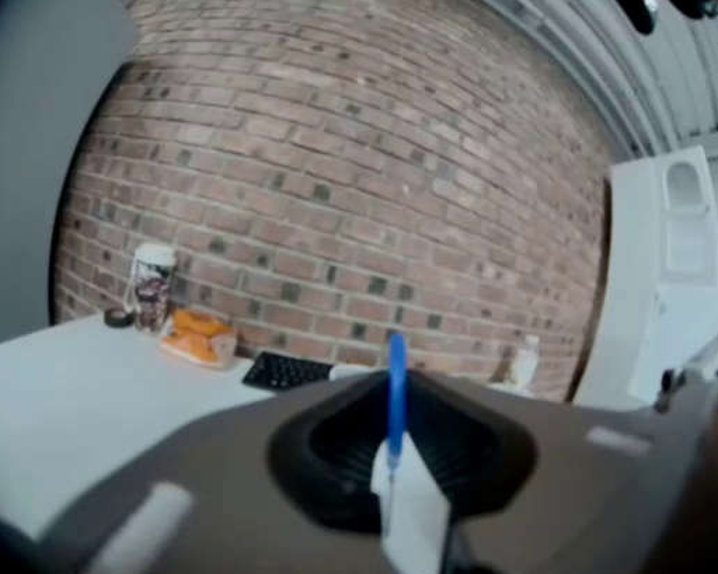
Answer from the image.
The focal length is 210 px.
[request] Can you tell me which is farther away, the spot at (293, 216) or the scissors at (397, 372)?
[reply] The spot at (293, 216).
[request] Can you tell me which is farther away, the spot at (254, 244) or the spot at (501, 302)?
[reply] The spot at (501, 302).
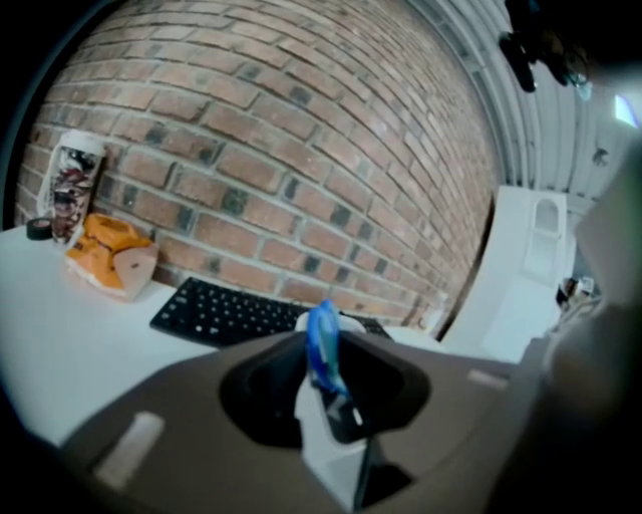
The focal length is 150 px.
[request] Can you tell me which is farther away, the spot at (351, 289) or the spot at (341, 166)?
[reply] The spot at (351, 289).
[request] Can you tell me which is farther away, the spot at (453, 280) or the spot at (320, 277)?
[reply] The spot at (453, 280).
